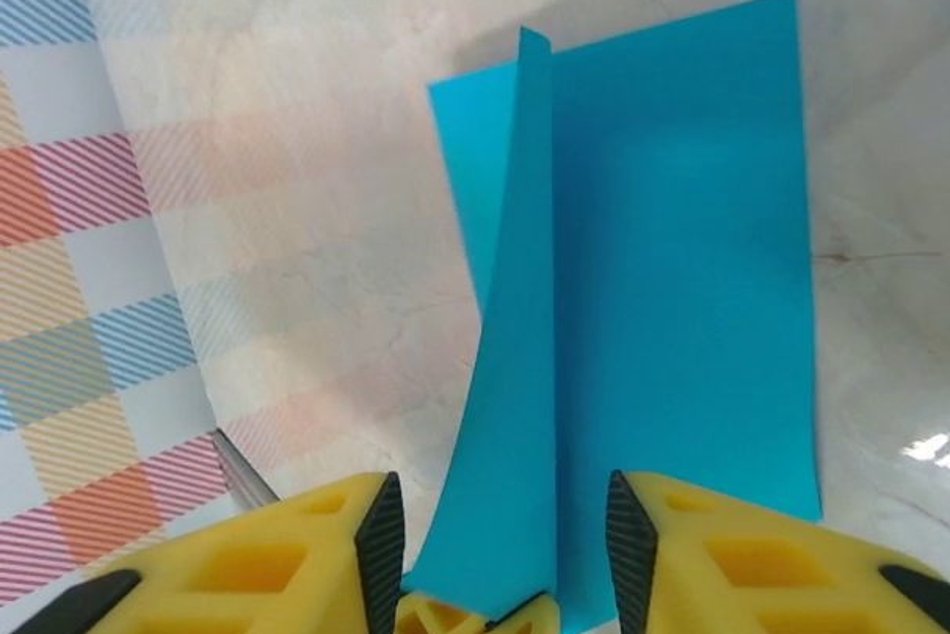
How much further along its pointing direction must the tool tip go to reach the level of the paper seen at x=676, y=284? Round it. Estimated 2 in.
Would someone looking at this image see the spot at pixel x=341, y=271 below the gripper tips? No.
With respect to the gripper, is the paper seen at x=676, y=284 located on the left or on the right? right
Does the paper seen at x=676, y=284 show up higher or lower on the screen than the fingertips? In the camera image, the paper seen at x=676, y=284 appears higher than the fingertips.
